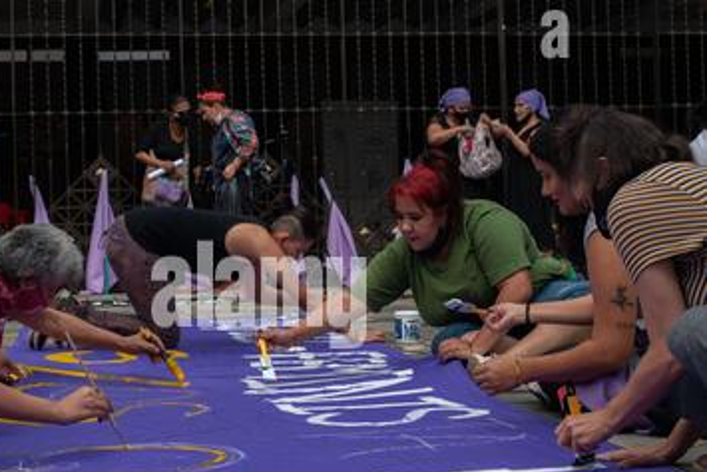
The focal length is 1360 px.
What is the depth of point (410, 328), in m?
5.648
